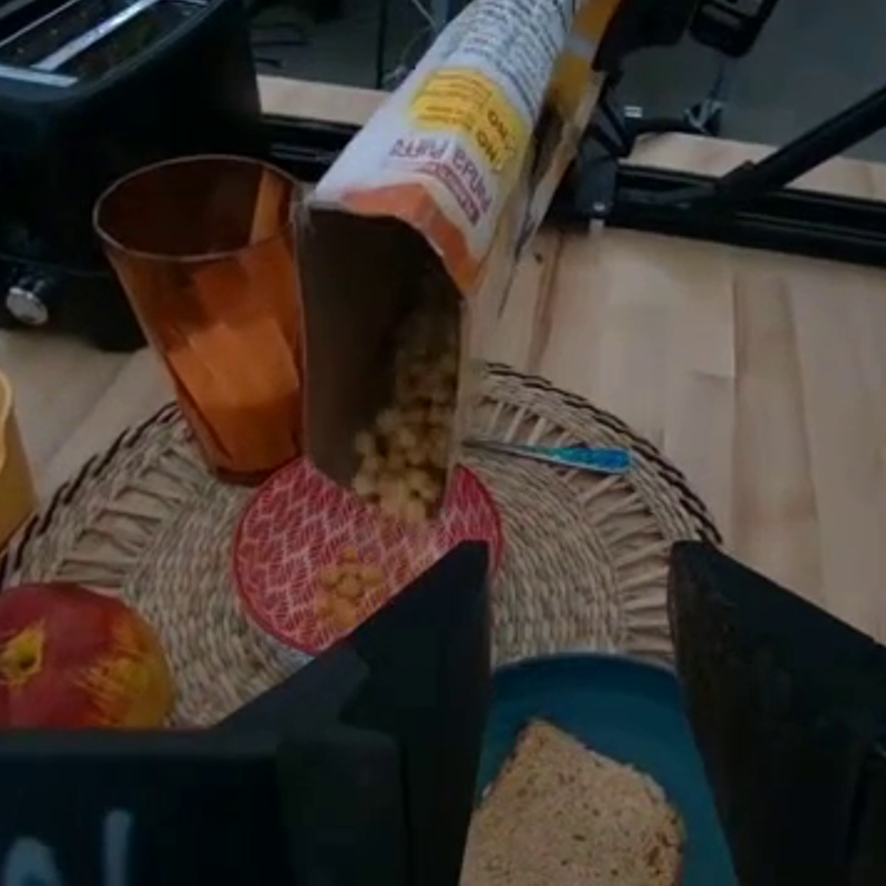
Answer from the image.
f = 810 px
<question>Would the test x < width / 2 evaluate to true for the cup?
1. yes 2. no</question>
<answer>1. yes</answer>
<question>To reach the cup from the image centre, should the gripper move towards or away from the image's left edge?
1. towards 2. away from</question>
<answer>1. towards</answer>
